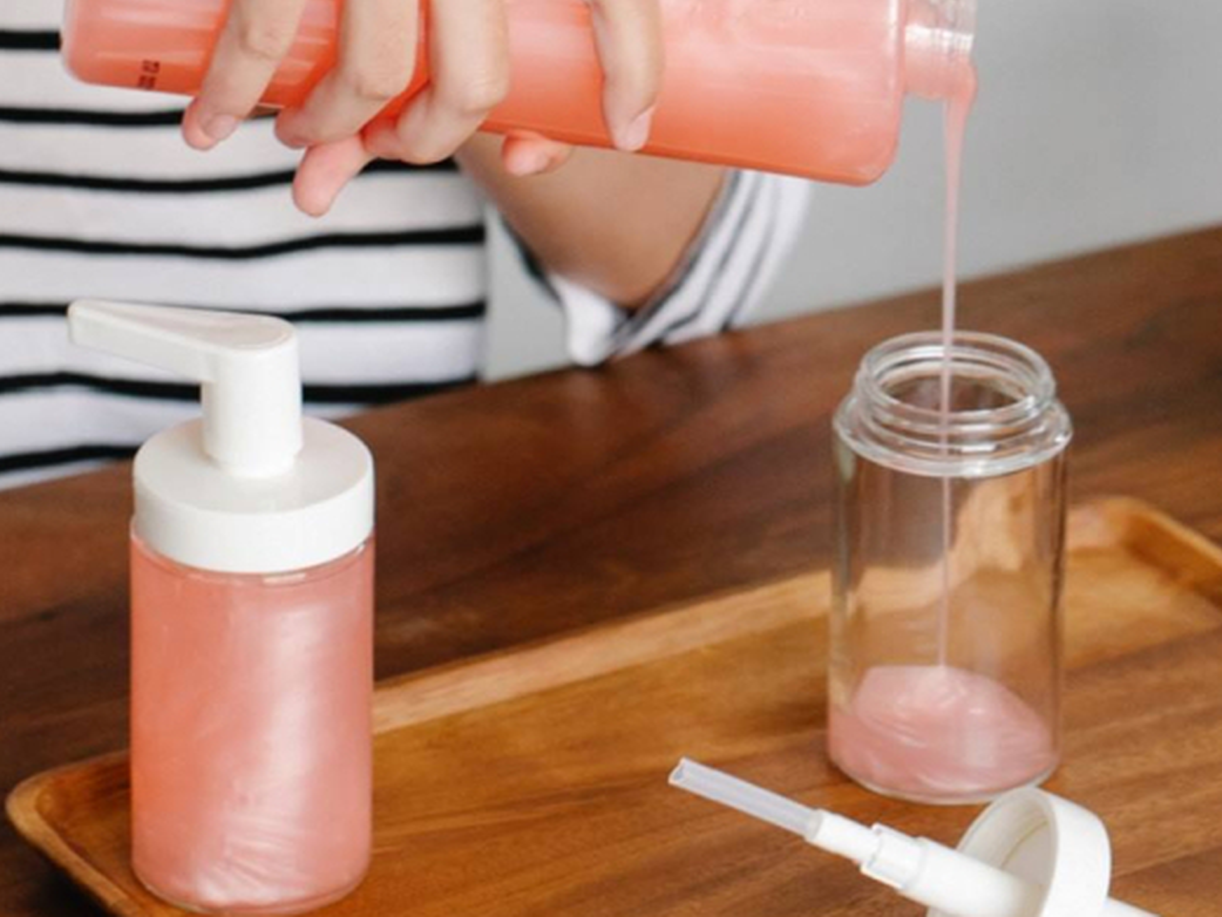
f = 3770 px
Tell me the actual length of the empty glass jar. About 13 cm.
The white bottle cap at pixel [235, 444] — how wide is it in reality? Approximately 5 cm.
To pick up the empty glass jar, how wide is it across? Looks like 6 cm.
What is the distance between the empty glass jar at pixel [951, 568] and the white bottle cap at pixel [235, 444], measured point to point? Best guess: 23 cm.
